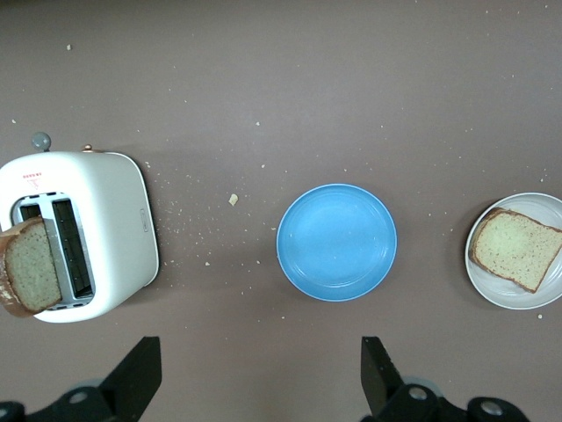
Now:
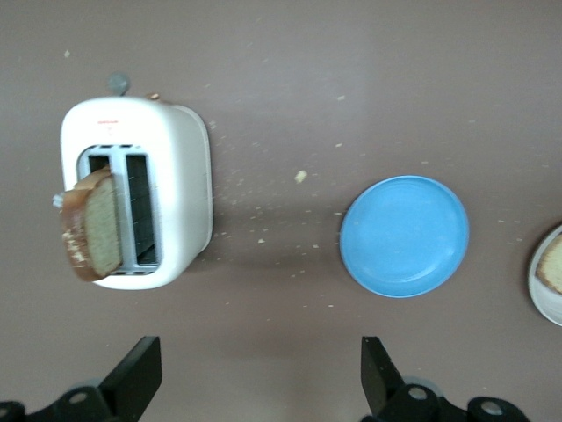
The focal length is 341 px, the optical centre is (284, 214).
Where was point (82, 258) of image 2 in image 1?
[9, 296]
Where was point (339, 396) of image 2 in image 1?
[307, 407]
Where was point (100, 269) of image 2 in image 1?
[33, 305]
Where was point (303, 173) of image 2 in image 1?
[235, 196]
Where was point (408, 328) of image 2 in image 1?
[361, 329]
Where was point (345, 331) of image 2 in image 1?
[301, 341]
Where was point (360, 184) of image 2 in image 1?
[289, 198]
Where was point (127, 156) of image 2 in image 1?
[53, 202]
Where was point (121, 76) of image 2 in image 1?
[42, 135]
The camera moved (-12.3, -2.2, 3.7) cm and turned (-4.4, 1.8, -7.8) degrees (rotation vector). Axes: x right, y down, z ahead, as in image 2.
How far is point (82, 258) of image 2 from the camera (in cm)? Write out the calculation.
Same point in image 1: (9, 296)
Lens distortion: small
Without the rotation = (9, 296) rotated by (4.4, -1.8, 7.8) degrees = (-13, 232)
Parallax in x = -13 − 82 = -95 px
Pixels from centre = -13 − 284 = -297 px
Depth = (focal length × move right − pixels from centre × move ahead) / parallax = (341 × (-12.3) − (-297) × 3.7) / (-95) = (-4194.3 − (-1098.9)) / (-95) = -3095.4 / (-95) = 32.6 cm
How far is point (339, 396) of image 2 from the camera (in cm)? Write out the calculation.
Same point in image 1: (307, 407)
Lens distortion: small
Without the rotation = (307, 407) rotated by (4.4, -1.8, 7.8) degrees = (272, 374)
Parallax in x = 272 − 339 = -67 px
Pixels from centre = 272 − 284 = -12 px
Depth = (focal length × move right − pixels from centre × move ahead) / parallax = (341 × (-12.3) − (-12) × 3.7) / (-67) = (-4194.3 − (-44.4)) / (-67) = -4149.9 / (-67) = 61.9 cm
